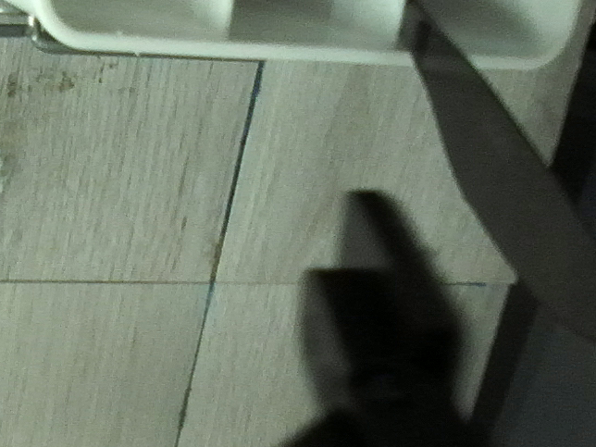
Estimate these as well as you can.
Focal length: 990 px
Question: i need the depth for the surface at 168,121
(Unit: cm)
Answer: 35.0 cm

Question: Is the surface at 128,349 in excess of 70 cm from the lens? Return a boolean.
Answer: false

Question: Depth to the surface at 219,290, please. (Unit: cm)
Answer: 38.8 cm

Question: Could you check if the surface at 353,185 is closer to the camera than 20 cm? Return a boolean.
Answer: false

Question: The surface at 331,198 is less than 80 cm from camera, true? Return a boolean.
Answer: true

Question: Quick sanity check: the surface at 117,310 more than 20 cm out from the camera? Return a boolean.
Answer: true

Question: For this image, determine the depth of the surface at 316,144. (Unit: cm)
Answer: 38.9 cm

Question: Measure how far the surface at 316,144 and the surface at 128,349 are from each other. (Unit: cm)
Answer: 10.6 cm

